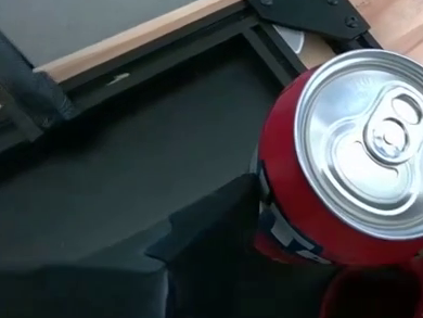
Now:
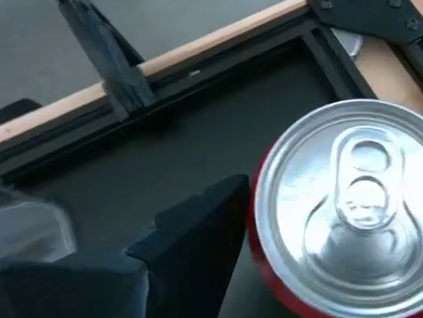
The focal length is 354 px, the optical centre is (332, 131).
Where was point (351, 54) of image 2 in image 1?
[297, 52]
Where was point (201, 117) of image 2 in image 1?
[134, 127]
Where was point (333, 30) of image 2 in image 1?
[275, 28]
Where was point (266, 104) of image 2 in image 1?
[209, 107]
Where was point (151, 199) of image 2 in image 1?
[84, 228]
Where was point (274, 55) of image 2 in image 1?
[214, 54]
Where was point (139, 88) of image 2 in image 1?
[54, 98]
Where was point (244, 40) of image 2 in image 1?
[179, 38]
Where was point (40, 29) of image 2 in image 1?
out of view
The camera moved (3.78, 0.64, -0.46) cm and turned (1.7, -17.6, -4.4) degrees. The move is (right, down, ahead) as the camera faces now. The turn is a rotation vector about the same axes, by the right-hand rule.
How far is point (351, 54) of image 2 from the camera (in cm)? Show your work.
Match in image 1: (297, 52)
Lens distortion: small
Corrected for the turn = (297, 52) rotated by (-1.7, 17.6, 4.4) degrees = (413, 63)
Parallax in x = 413 − 351 = 62 px
Pixels from centre = 413 − 332 = 81 px
Depth = (focal length × move right − pixels from centre × move ahead) / parallax = (354 × 3.78 − 81 × (-0.46)) / 62 = (1338.12 − (-37.26)) / 62 = 1375.38 / 62 = 22.2 cm
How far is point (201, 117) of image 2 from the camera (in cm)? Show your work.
Match in image 1: (134, 127)
Lens distortion: small
Corrected for the turn = (134, 127) rotated by (-1.7, 17.6, 4.4) degrees = (260, 128)
Parallax in x = 260 − 201 = 59 px
Pixels from centre = 260 − 332 = -72 px
Depth = (focal length × move right − pixels from centre × move ahead) / parallax = (354 × 3.78 − (-72) × (-0.46)) / 59 = (1338.12 − 33.12) / 59 = 1305 / 59 = 22.1 cm
